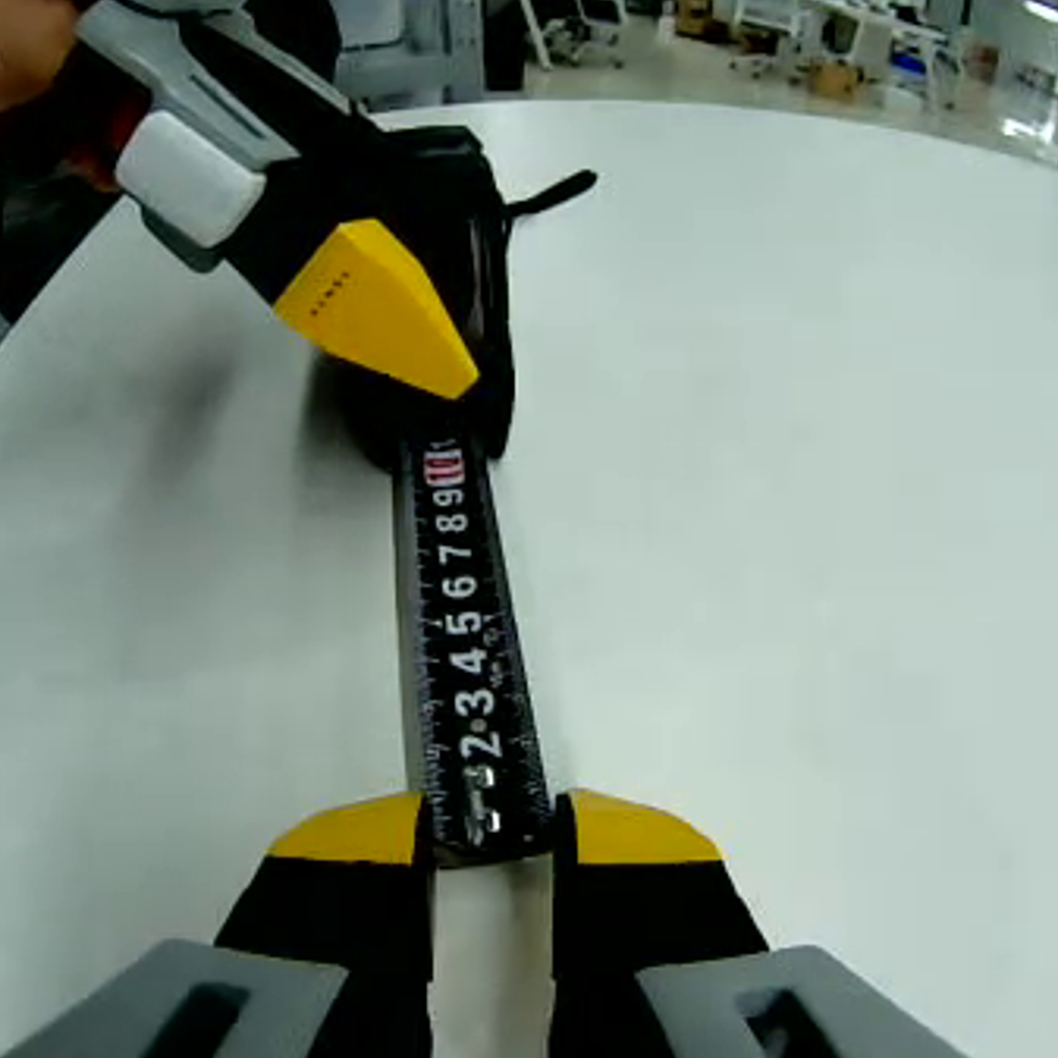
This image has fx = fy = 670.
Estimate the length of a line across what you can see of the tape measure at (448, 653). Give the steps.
Physical size ≈ 2.2 cm
Opposite edges: (410, 661), (515, 640)
Apparent size = √((515 − 410)² + (661 − 640)²) = 107 px
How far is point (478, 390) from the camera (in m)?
0.182
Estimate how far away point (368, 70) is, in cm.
86.0
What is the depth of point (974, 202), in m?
0.396
